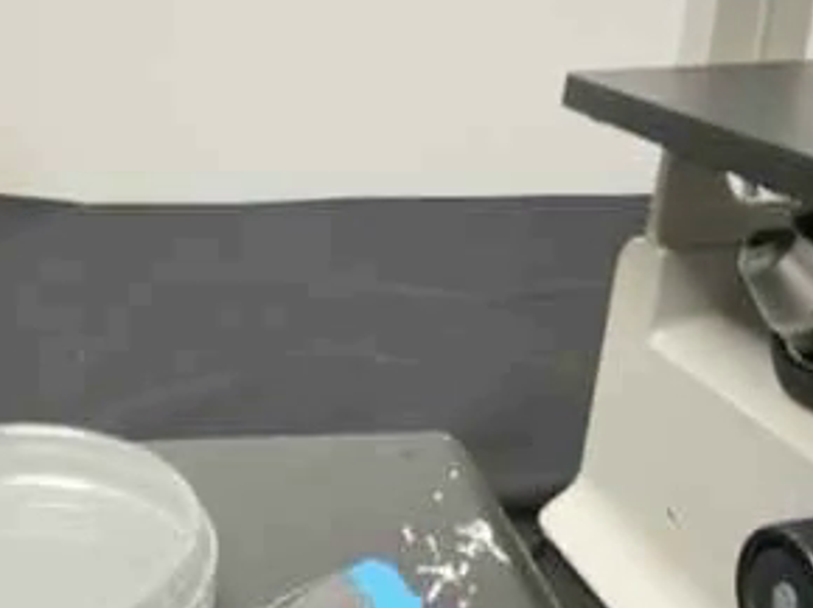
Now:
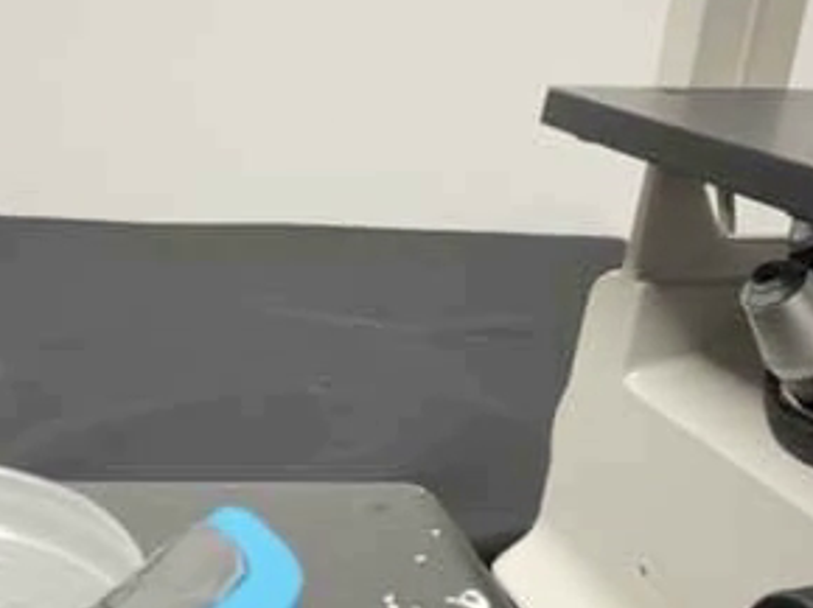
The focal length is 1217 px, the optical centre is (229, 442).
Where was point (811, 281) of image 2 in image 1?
[800, 245]
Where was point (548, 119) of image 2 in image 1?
[568, 102]
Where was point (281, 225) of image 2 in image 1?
[350, 197]
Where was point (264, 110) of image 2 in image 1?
[330, 86]
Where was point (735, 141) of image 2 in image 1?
[721, 124]
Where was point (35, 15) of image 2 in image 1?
[107, 8]
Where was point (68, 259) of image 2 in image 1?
[146, 241]
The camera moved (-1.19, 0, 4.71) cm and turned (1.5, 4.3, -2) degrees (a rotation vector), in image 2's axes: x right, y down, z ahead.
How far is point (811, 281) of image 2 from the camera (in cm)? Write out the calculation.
Same point in image 1: (800, 245)
Lens distortion: small
Corrected for the turn = (800, 245) rotated by (-1.5, -4.3, 2) degrees = (696, 301)
Shift in x = 696 − 811 = -115 px
Pixels from centre = 696 − 229 = 467 px
Depth = (focal length × move right − pixels from centre × move ahead) / shift = (1217 × (-1.19) − 467 × 4.71) / (-115) = (-1448.23 − 2199.57) / (-115) = -3647.8 / (-115) = 31.7 cm
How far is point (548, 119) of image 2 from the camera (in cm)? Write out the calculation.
Same point in image 1: (568, 102)
Lens distortion: small
Corrected for the turn = (568, 102) rotated by (-1.5, -4.3, 2) degrees = (480, 152)
Shift in x = 480 − 548 = -68 px
Pixels from centre = 480 − 229 = 251 px
Depth = (focal length × move right − pixels from centre × move ahead) / shift = (1217 × (-1.19) − 251 × 4.71) / (-68) = (-1448.23 − 1182.21) / (-68) = -2630.44 / (-68) = 38.7 cm
